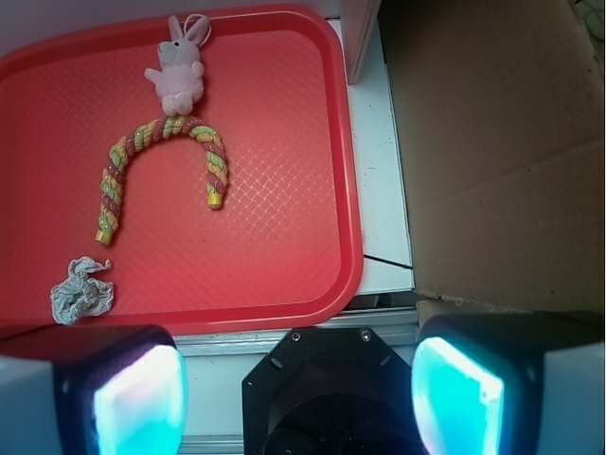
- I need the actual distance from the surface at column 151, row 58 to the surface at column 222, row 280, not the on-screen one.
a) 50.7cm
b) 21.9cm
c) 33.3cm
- b
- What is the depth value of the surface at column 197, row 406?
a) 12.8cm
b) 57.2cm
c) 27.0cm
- c
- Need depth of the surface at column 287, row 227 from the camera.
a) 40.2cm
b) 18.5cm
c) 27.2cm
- c
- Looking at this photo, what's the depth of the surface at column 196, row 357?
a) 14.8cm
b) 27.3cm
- b
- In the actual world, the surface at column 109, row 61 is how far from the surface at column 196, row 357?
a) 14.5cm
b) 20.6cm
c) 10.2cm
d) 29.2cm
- d
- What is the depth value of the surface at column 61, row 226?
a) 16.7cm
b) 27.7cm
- b
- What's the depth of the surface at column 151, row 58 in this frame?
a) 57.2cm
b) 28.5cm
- b
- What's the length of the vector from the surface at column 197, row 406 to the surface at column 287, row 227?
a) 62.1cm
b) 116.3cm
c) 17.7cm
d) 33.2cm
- c
